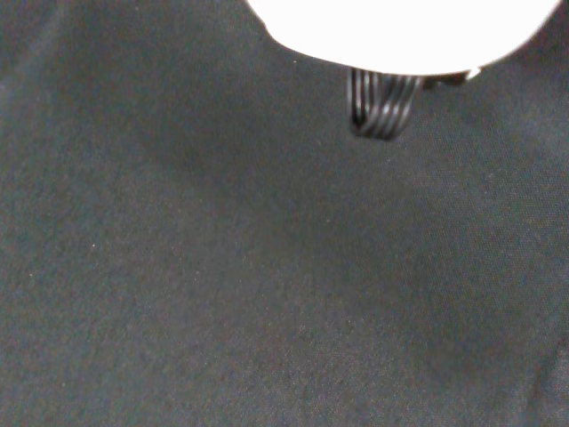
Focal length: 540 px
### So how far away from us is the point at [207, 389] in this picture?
roughly 21.3 centimetres

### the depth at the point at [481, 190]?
roughly 20.4 centimetres

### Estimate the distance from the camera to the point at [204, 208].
roughly 21.7 centimetres

